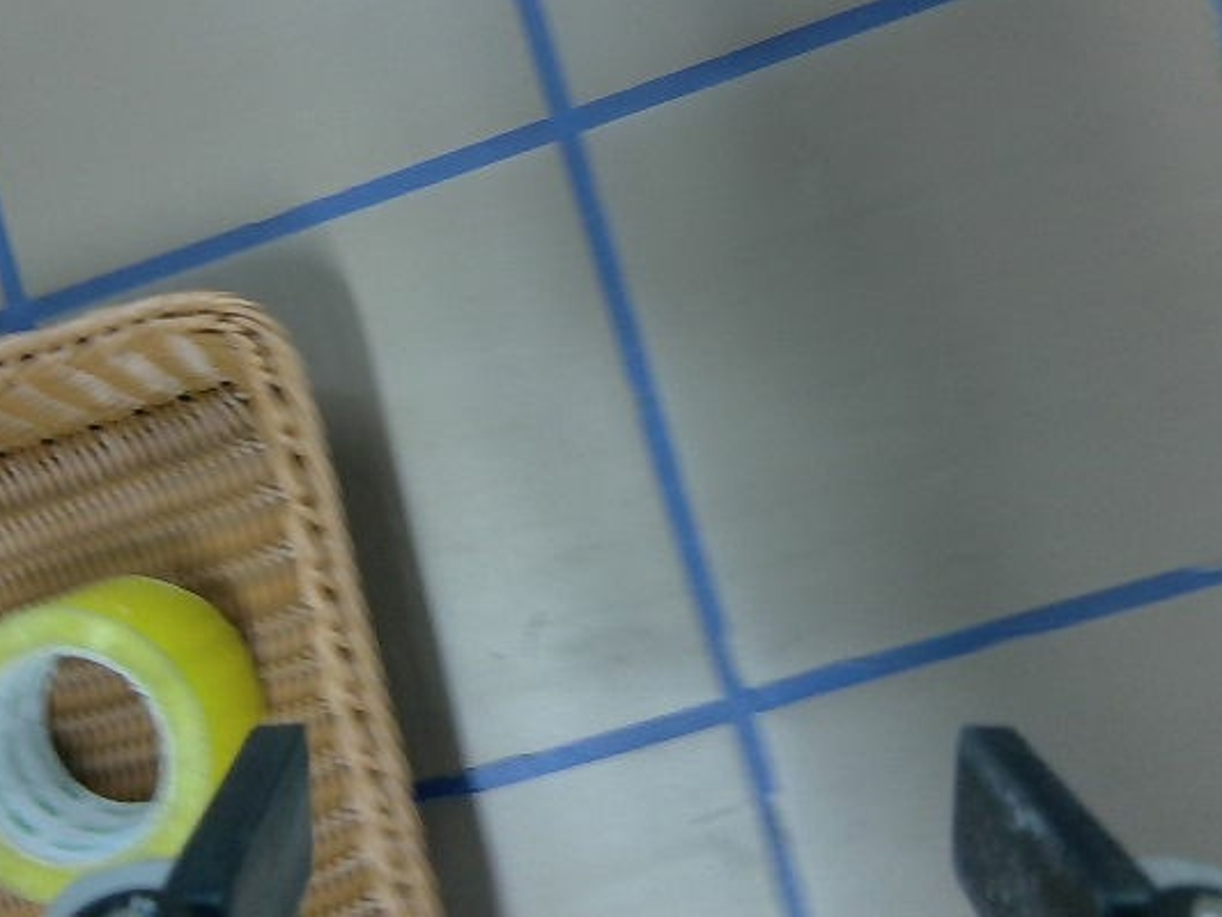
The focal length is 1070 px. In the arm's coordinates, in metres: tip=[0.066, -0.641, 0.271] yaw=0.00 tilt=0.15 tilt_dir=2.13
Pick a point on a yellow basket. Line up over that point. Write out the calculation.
Yellow basket: at (17, 469)
Spot straight below the gripper: (633, 519)
Offset right in the image ≈ -0.260 m
Offset up in the image ≈ 0.024 m
Image right, in the arm's axes = (cos(yaw), sin(yaw)) = (cos(0.00), sin(0.00)) = (1.000, 0.000)
Image up, in the arm's axes = (-sin(yaw), cos(yaw)) = (0.000, 1.000)
Move = offset right × image right + offset up × image up = -0.260 × (1.000, 0.000) + 0.024 × (0.000, 1.000) = (-0.260, 0.024) m
Target = tip + move = (0.066, -0.641) + (-0.260, 0.024) = (-0.194, -0.617) m
Length of the move = √((-0.260)² + 0.024²) = 0.261 m
Lined up before moving (within 0.02 m)? 0.261 ≥ 0.02, so no
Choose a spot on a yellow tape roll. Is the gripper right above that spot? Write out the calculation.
Yellow tape roll: at (21, 819)
Spot straight below the gripper: (633, 519)
Offset right in the image ≈ -0.237 m
Offset up in the image ≈ -0.107 m
Image right, in the arm's axes = (cos(yaw), sin(yaw)) = (cos(0.00), sin(0.00)) = (1.000, 0.000)
Image up, in the arm's axes = (-sin(yaw), cos(yaw)) = (0.000, 1.000)
Move = offset right × image right + offset up × image up = -0.237 × (1.000, 0.000) + (-0.107) × (0.000, 1.000) = (-0.237, -0.107) m
Target = tip + move = (0.066, -0.641) + (-0.237, -0.107) = (-0.171, -0.748) m
Length of the move = √((-0.237)² + (-0.107)²) = 0.260 m
Lined up (within 0.02 m)? 0.260 ≥ 0.02, so no
